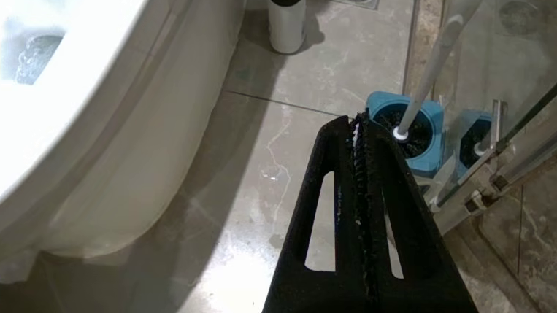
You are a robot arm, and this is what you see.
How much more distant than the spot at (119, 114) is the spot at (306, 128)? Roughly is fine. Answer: 0.38 meters.
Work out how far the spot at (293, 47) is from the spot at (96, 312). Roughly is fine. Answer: 0.52 meters.
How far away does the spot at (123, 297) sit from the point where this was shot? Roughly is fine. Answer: 0.69 meters.
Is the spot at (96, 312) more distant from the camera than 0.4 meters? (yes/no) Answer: Yes.
